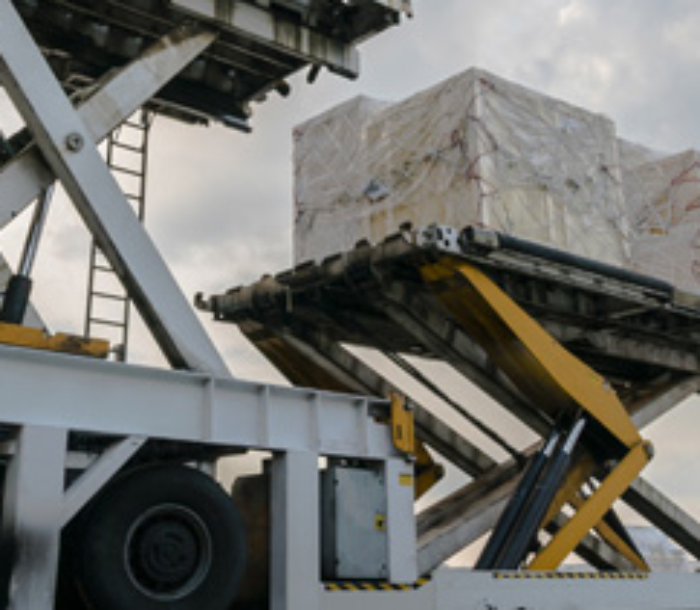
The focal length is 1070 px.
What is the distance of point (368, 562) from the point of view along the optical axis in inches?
374

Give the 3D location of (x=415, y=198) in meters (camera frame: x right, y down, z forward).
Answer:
(0.71, -1.19, 11.70)

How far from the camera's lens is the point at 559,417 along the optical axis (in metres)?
11.8

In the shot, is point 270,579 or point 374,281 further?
point 374,281

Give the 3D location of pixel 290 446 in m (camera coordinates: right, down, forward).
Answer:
(-0.50, 1.14, 9.15)

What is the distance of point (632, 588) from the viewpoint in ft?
36.5

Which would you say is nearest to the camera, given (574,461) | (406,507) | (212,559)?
(212,559)

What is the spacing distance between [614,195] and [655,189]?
227 cm

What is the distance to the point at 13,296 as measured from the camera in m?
9.04

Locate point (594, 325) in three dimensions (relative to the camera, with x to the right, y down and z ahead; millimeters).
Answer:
(2947, 198, 13296)

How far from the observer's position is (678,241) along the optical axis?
14094 millimetres

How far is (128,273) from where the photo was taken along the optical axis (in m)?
9.00

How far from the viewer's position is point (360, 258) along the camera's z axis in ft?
36.1

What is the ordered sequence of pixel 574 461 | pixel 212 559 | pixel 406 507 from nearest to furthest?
pixel 212 559 < pixel 406 507 < pixel 574 461

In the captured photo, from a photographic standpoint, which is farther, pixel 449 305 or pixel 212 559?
pixel 449 305

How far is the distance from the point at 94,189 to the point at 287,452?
2.73 metres

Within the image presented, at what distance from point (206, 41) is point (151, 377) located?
12.0ft

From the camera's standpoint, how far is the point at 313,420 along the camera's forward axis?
30.6ft

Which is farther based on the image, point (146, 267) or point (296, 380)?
point (296, 380)

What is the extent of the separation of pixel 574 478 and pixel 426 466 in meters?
1.96

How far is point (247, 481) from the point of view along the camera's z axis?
395 inches

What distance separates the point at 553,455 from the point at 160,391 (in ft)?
15.6

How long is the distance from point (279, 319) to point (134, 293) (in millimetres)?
3641
